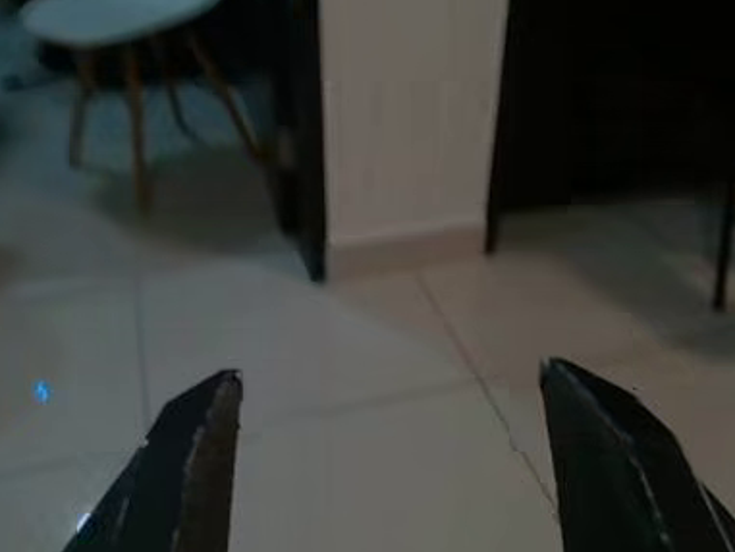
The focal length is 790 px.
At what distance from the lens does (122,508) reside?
7.3cm

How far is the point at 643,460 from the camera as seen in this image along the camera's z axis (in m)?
0.081

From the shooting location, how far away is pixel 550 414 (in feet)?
0.352

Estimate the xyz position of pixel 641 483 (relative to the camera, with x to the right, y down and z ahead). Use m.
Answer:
(0.027, 0.020, 0.078)

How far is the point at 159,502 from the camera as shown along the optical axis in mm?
73

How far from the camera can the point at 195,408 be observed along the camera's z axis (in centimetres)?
8.9

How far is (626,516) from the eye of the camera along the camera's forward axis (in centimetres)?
7.9

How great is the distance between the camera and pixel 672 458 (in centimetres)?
8.5

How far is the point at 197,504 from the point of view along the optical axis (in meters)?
0.076

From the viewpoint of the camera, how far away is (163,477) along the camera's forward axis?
7.6cm
